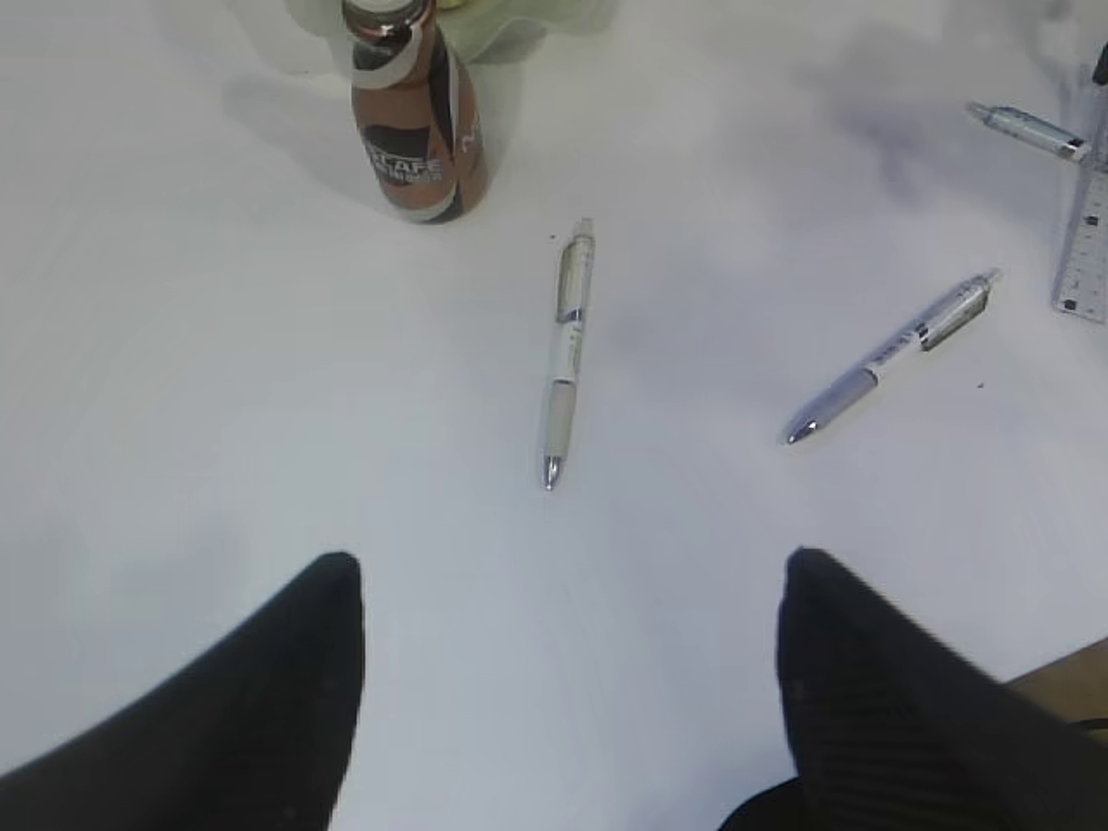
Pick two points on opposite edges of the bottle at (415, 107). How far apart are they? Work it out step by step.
Actual span ≈ 5.5 cm
Edges: (355, 118), (474, 97)
Apparent span = √((474 − 355)² + (118 − 97)²) = 121 px
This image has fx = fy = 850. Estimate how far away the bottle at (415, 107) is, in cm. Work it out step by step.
Distance = focal length × actual span / apparent span = 850 × 5.5 / 121 = 38.6 cm
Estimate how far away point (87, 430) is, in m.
0.425
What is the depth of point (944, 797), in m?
0.072
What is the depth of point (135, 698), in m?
0.387
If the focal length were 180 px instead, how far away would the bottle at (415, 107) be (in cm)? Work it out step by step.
Distance = focal length × actual span / apparent span = 180 × 5.5 / 121 = 8.2 cm
